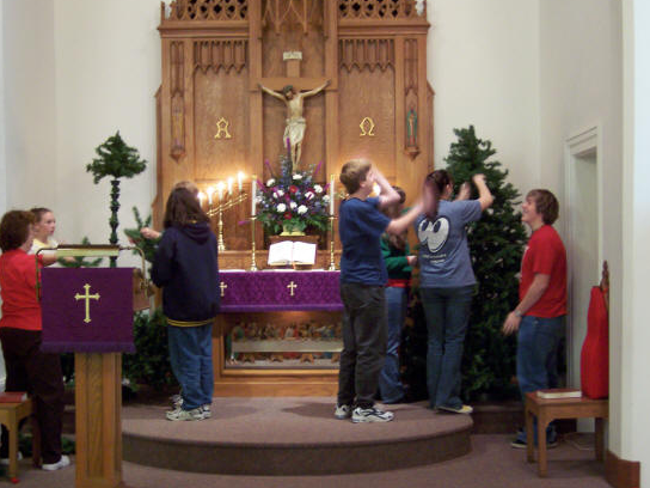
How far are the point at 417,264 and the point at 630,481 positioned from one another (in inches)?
86.1

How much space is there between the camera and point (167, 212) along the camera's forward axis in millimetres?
5669

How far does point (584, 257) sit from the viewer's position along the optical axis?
628 cm

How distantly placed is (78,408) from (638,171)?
3.33 metres

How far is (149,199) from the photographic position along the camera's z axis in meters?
7.92

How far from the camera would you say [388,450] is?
5.39 meters

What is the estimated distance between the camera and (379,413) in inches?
228

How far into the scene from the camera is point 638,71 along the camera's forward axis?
4713mm

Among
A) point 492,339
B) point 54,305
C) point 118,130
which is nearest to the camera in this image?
point 54,305

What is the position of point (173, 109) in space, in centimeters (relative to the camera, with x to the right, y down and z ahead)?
(-141, -125, 782)

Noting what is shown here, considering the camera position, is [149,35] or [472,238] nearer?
[472,238]

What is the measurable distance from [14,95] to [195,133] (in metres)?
1.65

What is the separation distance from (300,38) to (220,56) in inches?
30.5

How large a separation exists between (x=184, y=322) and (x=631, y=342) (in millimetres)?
2891

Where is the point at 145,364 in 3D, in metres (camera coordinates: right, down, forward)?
(-1.42, 0.95, 6.61)

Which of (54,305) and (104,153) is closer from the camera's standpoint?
(54,305)

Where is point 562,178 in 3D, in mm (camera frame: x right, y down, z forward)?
(1930, -530, 6814)

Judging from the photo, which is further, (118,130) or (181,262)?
(118,130)

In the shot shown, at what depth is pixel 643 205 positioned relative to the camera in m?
4.71

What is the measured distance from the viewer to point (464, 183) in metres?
6.46

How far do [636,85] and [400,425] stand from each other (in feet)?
8.74

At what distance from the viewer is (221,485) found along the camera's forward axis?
5.09 metres

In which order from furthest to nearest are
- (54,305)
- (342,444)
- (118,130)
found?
1. (118,130)
2. (342,444)
3. (54,305)
